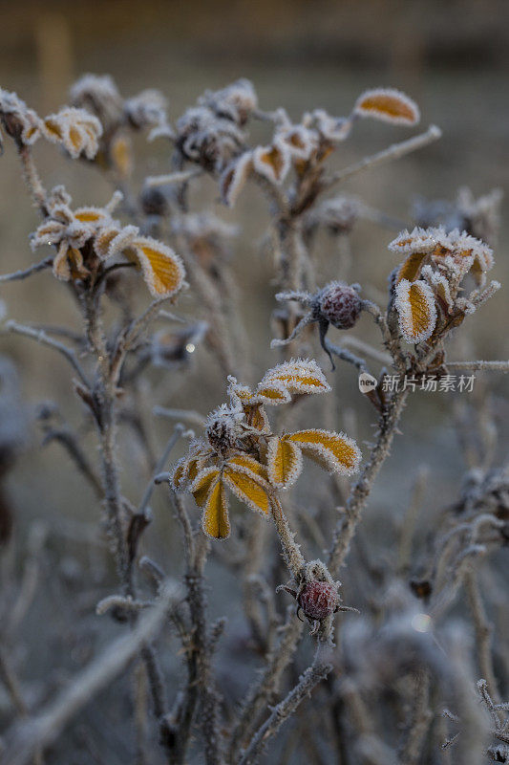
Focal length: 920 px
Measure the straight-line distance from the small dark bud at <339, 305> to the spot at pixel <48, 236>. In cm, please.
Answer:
12.1
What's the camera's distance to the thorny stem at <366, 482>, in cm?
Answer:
34.4
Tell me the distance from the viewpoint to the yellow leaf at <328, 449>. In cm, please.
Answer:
32.5
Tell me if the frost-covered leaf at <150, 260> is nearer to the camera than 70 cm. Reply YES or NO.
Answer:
YES
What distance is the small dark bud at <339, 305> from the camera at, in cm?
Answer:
33.6
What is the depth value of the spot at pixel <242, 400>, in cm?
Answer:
32.3
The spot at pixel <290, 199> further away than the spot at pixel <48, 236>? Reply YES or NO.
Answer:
YES
